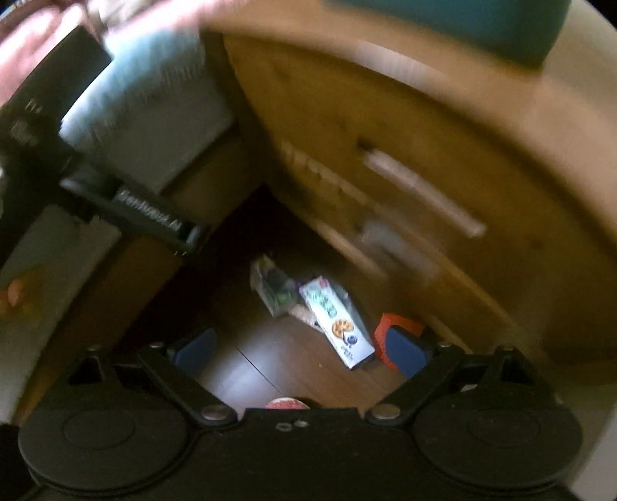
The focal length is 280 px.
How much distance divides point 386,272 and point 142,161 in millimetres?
359

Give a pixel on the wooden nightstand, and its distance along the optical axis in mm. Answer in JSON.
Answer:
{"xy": [424, 173], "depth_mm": 181}

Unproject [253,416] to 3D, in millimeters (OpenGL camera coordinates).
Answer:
(-11, -34, -56)

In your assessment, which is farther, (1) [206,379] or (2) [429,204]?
(1) [206,379]

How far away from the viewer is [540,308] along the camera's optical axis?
0.167m

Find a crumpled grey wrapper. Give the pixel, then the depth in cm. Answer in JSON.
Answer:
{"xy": [272, 287], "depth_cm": 56.3}

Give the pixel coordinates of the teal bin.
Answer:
(462,23)

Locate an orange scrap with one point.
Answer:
(388,321)

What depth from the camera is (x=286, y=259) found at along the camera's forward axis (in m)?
0.599

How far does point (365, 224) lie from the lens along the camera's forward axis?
326 millimetres

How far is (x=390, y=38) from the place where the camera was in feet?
0.443

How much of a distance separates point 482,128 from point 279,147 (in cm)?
25.7

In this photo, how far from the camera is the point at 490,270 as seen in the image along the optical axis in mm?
197

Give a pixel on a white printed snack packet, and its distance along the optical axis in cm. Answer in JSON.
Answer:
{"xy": [335, 321], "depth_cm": 49.1}

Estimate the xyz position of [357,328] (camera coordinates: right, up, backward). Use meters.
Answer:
(0.096, -0.116, -0.482)

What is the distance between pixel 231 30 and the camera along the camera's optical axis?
18.3 centimetres

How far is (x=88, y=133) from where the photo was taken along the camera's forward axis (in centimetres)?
20.2

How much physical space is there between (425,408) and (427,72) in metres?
0.162

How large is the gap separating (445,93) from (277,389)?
54.9 cm

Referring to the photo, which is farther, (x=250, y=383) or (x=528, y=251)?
(x=250, y=383)

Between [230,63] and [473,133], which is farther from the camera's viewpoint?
[230,63]

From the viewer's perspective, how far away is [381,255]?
0.362 meters
